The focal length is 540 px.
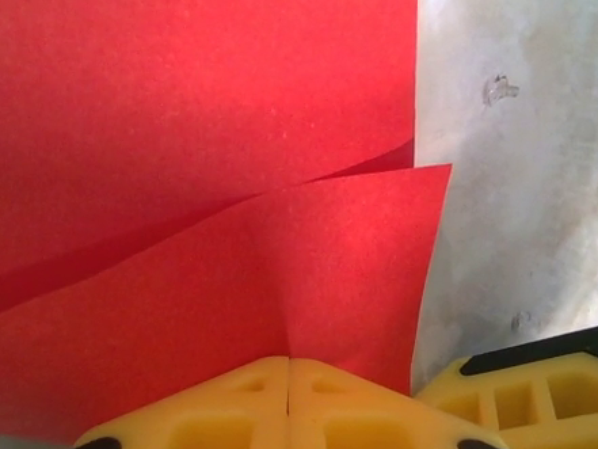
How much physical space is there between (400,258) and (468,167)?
0.094ft

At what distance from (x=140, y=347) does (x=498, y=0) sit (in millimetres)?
97

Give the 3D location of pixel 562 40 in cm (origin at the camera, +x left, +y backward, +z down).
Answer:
(-6.5, -13.1, -4.6)

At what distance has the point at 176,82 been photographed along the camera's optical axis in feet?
0.218

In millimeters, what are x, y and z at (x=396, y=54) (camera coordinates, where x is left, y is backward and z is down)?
(-17, -93, -30)

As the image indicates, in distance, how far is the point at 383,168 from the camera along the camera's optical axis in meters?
0.098

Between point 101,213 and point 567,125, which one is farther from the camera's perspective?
point 567,125

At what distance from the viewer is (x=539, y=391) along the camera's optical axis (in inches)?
4.04

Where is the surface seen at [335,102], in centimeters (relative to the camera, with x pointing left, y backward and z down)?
(-0.6, -8.6, -2.0)

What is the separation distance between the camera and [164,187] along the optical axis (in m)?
0.070

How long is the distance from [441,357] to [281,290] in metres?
0.062

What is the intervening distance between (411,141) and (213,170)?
0.147 ft

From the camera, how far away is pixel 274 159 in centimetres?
8.1

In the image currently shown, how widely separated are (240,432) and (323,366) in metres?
0.019

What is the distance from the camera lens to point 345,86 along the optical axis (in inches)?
3.40

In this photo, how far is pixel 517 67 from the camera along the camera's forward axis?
12.0 cm

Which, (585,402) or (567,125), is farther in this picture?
(567,125)

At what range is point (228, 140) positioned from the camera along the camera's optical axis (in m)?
0.074

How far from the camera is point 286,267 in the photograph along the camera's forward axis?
0.087 metres

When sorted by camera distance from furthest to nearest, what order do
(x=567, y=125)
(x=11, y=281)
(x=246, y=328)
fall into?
(x=567, y=125)
(x=246, y=328)
(x=11, y=281)

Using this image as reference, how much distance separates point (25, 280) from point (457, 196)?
0.291 feet

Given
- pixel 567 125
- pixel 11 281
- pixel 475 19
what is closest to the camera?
pixel 11 281

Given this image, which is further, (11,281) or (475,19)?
(475,19)
